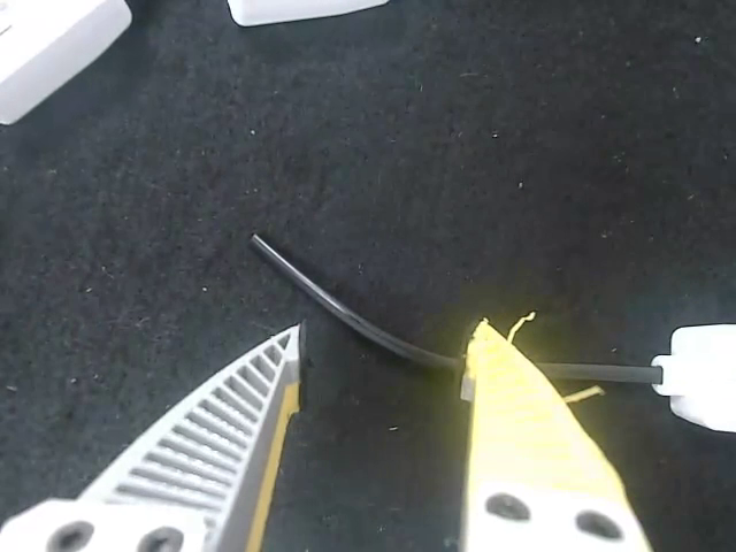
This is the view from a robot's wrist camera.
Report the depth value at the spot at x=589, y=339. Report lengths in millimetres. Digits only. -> 163
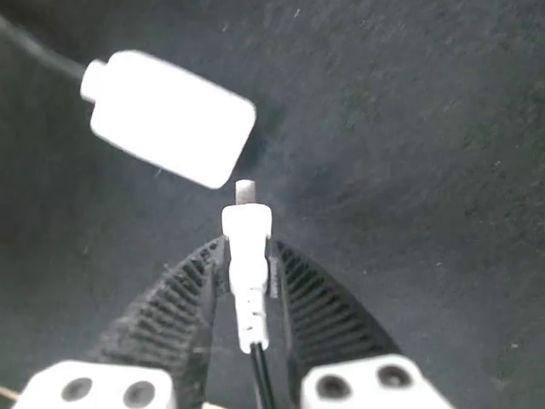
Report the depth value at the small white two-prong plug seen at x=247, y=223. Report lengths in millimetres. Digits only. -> 126
